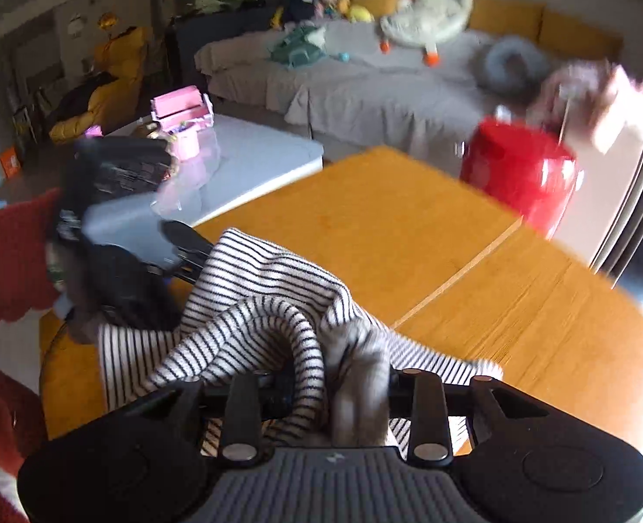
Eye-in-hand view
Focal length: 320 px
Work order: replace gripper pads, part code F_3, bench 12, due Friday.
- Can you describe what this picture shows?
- A black gripper is at a striped cloth on a wooden table, with a second black device to the left and a living room with a covered sofa behind.
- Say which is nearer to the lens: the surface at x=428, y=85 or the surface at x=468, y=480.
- The surface at x=468, y=480.
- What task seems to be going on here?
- Handling or folding striped fabric
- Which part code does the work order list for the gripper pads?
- The work order lists part code F_3.
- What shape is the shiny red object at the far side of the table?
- Roughly cylindrical
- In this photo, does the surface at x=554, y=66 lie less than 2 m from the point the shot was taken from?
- Yes.
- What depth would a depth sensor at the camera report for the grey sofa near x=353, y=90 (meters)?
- ~1.202 m.
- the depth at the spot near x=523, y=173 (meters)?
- ~0.506 m.
